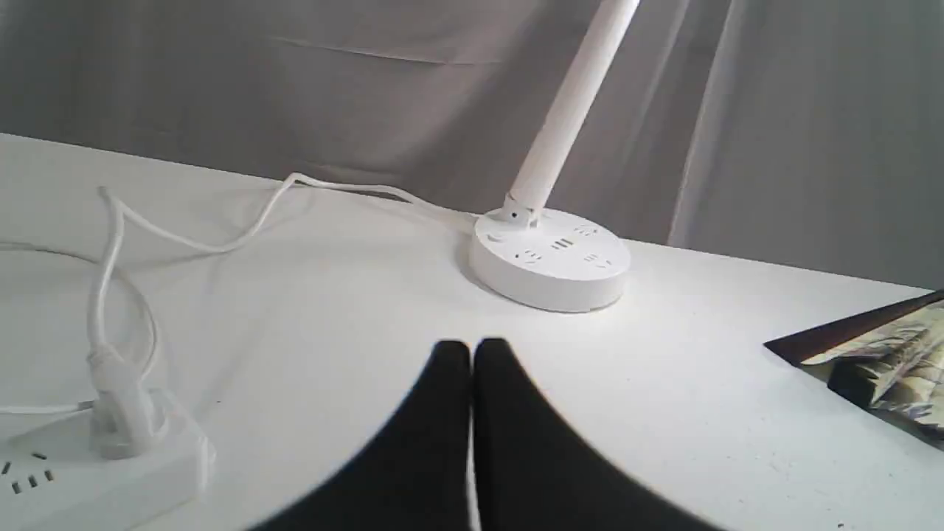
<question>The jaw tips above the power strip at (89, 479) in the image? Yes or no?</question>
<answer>Yes.</answer>
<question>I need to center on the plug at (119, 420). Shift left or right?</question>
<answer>The plug at (119, 420)? left.</answer>
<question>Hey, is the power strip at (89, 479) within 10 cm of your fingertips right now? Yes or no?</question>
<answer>No</answer>
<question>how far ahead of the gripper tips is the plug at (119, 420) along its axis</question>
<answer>16.1 cm along the approach axis.</answer>
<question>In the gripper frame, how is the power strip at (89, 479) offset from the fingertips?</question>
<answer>Move 16.9 cm to the left, 14.1 cm down and 14.2 cm forward.</answer>
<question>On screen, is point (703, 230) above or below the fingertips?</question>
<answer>Point (703, 230) appears above the fingertips in the picture.</answer>
